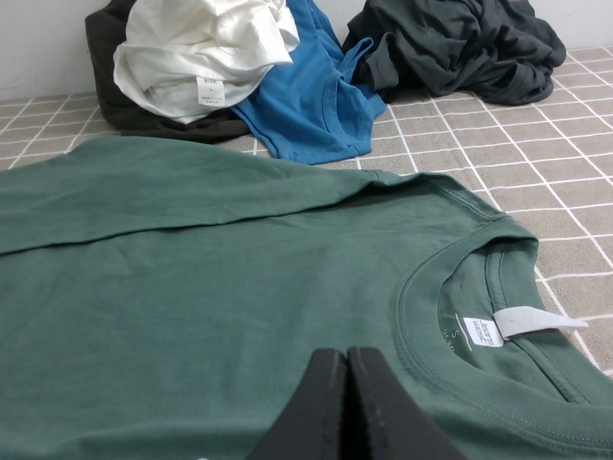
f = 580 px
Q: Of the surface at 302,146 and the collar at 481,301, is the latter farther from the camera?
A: no
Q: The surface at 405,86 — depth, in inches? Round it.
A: roughly 26 inches
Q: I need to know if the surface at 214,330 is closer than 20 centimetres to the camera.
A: no
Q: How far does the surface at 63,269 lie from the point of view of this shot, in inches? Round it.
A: roughly 17 inches
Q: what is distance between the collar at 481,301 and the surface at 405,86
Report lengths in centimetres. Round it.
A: roughly 35 centimetres
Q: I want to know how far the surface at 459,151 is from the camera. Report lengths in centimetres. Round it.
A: roughly 54 centimetres
